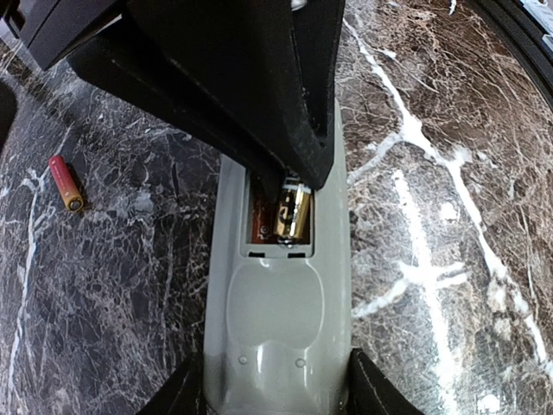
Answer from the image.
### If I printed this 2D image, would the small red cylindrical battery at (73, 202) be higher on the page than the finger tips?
yes

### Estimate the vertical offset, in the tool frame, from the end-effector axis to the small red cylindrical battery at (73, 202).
0.036 m up

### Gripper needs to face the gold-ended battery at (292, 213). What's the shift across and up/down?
0.005 m to the right, 0.047 m up

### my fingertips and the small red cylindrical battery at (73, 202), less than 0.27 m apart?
yes

